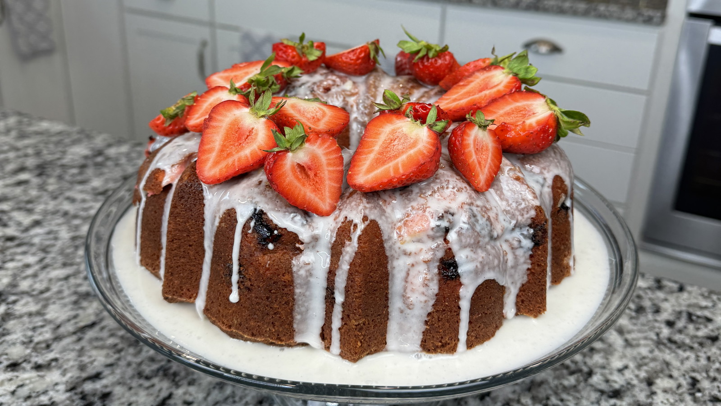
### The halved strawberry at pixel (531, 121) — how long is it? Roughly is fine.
~64mm

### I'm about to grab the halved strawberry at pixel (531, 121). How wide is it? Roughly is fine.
~37mm

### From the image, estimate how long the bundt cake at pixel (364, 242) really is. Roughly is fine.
~246mm

